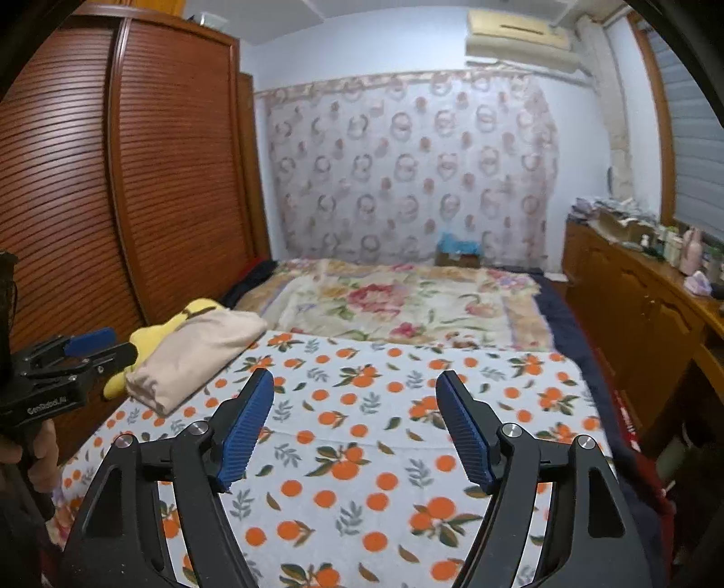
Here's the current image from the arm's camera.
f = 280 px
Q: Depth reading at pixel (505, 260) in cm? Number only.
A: 188
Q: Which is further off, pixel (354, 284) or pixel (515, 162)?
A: pixel (515, 162)
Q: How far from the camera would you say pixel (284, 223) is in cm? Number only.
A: 229
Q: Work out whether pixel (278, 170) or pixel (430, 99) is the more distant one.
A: pixel (278, 170)
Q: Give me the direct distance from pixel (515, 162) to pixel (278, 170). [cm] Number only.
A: 185
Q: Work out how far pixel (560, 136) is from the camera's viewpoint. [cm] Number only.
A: 136
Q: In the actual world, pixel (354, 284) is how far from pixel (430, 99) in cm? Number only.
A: 147
